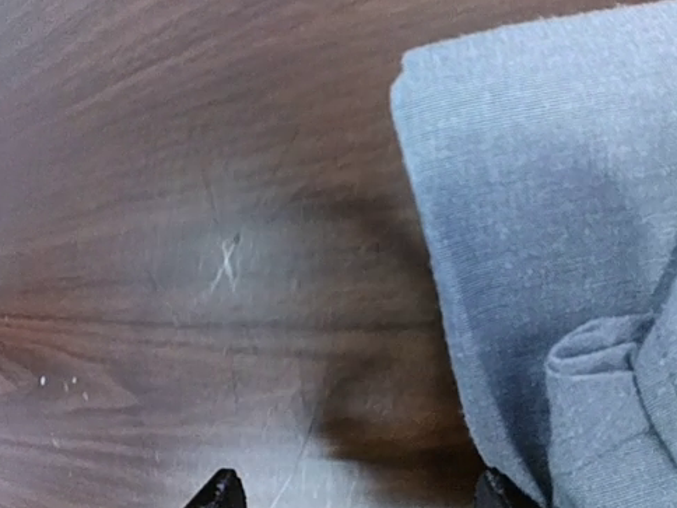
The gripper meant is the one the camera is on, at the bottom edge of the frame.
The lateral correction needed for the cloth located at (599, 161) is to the right.
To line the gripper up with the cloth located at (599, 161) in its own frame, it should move 1.7 in right and 2.7 in up.
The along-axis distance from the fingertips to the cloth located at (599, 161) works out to 0.6 in.
